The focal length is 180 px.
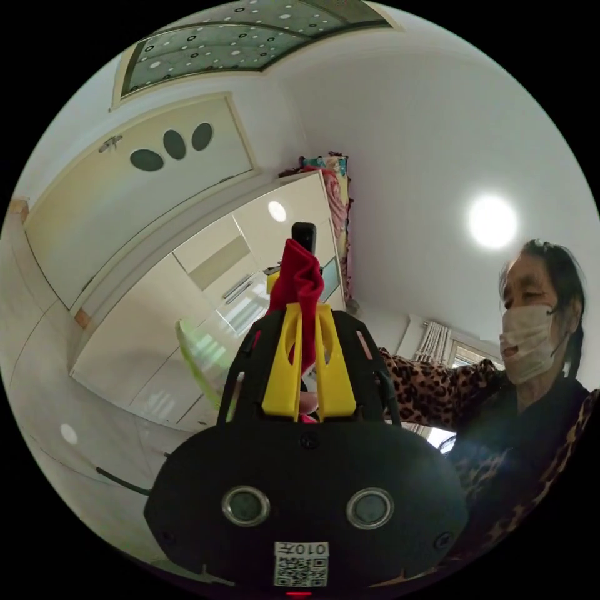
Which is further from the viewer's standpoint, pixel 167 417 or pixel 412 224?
pixel 412 224

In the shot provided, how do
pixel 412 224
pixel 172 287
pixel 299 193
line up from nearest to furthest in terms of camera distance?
pixel 172 287
pixel 299 193
pixel 412 224

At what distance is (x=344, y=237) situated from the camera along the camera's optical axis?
2452 millimetres

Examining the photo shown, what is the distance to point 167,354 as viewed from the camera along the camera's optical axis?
1.169m

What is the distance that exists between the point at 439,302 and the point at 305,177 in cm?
311.3

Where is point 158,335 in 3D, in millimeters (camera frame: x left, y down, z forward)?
(1105, 227, 1075)

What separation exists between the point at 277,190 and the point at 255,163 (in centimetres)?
98.2

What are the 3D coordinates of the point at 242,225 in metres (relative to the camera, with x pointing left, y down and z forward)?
(0.475, -0.646, 1.279)

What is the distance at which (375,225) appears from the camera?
245.5cm

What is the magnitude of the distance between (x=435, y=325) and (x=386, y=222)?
2.331m

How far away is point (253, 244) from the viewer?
1418 mm

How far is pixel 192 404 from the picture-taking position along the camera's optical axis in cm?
149.6

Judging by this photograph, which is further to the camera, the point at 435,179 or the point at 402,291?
the point at 402,291

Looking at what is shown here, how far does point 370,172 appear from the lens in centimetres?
186.7

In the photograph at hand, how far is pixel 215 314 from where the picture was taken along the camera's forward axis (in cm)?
138.6

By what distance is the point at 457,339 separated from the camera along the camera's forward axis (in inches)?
109.56

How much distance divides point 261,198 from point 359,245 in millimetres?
2139

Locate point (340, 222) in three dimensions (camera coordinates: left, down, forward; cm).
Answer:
(-50.7, -108.5, 210.0)

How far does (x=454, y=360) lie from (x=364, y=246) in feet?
9.343

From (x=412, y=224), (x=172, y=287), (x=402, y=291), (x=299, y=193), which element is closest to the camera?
(x=172, y=287)

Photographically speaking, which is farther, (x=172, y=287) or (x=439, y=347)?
(x=439, y=347)

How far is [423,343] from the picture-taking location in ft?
9.374

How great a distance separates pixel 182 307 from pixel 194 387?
887mm
